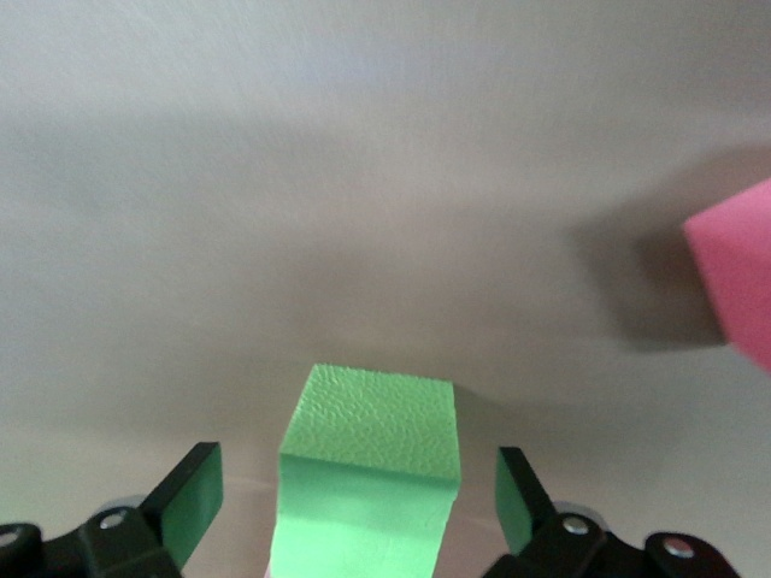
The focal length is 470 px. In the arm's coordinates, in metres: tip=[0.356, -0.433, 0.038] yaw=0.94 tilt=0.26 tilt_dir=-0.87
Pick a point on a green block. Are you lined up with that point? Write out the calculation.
Green block: pixel (368, 482)
Spot straight below the gripper: (360, 470)
Offset right in the image ≈ 0.004 m
Offset up in the image ≈ 0.005 m (measured parallel to the ground, though from here the point appears below the landing spot)
Image right, in the arm's axes = (cos(yaw), sin(yaw)) = (cos(0.94), sin(0.94)) = (0.590, 0.808)
Image up, in the arm's axes = (-sin(yaw), cos(yaw)) = (-0.808, 0.590)
Move = offset right · image right + offset up · image up = 0.004 · (0.590, 0.808) + 0.005 · (-0.808, 0.590) = (-0.002, 0.006) m
Goal = tip + move = (0.356, -0.433) + (-0.002, 0.006) = (0.354, -0.427) m
Length of the move = √((-0.002)² + 0.006²) = 0.006 m
Lined up (within 0.02 m)? 0.006 < 0.02, so yes
